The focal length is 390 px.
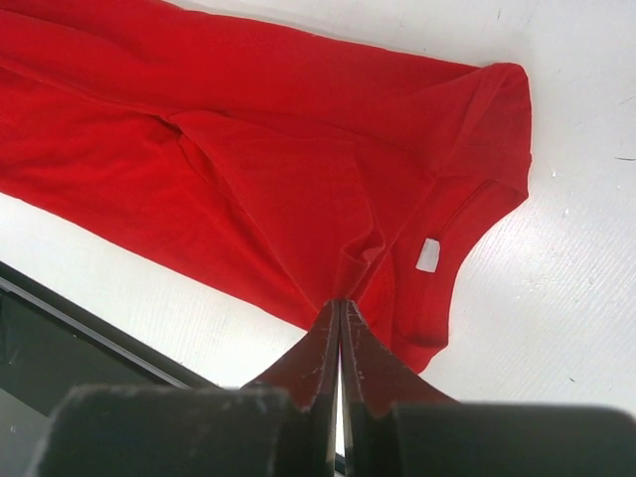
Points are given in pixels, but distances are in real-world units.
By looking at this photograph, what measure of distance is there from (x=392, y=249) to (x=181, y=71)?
8.93 inches

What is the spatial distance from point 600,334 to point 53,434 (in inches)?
14.36

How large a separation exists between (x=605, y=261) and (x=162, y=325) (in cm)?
39.1

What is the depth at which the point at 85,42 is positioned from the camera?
1.062 ft

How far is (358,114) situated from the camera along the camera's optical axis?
11.77 inches

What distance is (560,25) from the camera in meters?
0.255

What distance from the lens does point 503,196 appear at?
0.944 ft

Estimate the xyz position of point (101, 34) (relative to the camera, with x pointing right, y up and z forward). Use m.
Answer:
(-0.182, 0.175, 0.321)

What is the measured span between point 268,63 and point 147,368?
12.67 inches

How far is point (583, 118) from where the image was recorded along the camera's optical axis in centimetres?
26.6

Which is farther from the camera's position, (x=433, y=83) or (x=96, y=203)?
(x=96, y=203)

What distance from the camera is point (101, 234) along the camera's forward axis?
37.3cm

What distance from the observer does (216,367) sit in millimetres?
386

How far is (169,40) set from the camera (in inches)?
12.19

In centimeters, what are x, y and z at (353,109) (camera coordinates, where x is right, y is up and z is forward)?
(2.6, 10.3, 29.9)

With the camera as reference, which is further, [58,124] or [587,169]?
[58,124]

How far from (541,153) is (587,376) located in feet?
0.606

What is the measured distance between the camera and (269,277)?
344 mm

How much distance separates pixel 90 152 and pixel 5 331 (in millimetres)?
238

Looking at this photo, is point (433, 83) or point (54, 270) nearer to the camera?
point (433, 83)

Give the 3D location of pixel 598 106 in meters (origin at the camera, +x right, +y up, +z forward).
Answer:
(0.191, 0.094, 0.262)
